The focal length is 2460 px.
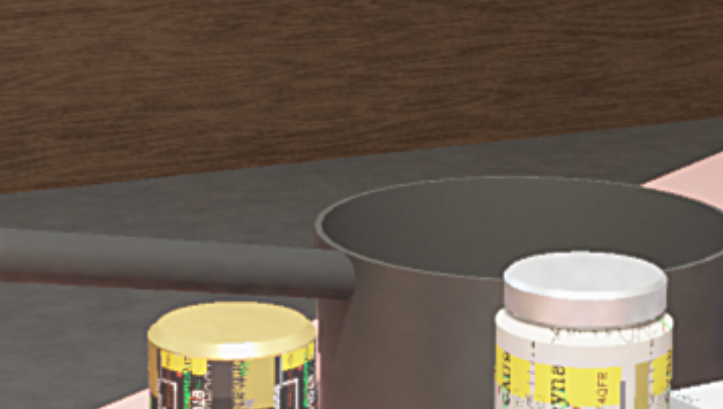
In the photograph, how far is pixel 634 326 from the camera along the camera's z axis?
3.143 ft

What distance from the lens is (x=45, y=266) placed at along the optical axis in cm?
102.0

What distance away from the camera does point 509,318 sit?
3.195 ft

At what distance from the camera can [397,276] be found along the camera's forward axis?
1075 millimetres

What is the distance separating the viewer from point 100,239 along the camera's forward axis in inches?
40.83

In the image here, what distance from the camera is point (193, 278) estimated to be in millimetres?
1056

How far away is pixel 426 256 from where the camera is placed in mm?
1240

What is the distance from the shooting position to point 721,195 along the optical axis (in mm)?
1700
